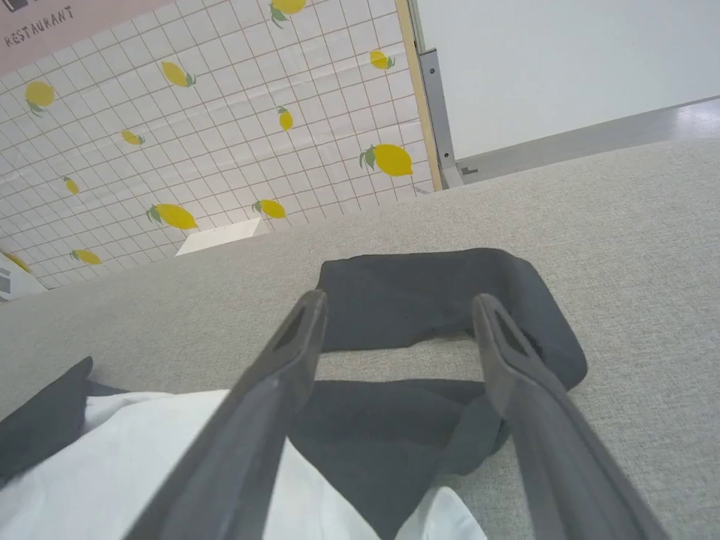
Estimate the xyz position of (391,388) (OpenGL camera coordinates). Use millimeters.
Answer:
(18, -65, -202)

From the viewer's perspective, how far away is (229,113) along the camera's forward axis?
30.58 inches

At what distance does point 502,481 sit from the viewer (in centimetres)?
15.9

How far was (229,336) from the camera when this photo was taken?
0.950ft

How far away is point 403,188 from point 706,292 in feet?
2.277

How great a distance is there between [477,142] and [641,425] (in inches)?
36.15

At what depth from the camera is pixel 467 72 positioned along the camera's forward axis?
2.790 feet

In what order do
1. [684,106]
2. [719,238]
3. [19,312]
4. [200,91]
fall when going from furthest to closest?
[684,106] > [200,91] > [19,312] > [719,238]

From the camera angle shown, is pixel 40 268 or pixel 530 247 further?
pixel 40 268

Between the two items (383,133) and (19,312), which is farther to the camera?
(383,133)

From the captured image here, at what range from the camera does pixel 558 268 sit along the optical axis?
0.243 m

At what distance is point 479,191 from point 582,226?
10.7 cm

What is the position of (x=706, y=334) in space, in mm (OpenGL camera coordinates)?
(184, -34, -179)

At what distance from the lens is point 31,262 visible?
108.1 cm

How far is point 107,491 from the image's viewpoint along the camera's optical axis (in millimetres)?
204

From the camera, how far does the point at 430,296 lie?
25.4cm

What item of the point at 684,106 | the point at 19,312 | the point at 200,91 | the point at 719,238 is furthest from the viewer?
the point at 684,106

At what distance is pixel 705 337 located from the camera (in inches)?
7.02

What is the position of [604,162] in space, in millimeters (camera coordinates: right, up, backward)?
(233, 103, -334)

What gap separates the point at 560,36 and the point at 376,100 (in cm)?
46.4

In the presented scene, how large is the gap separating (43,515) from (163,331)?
14.4cm

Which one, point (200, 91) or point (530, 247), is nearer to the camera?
point (530, 247)

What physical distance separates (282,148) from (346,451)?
0.744 metres
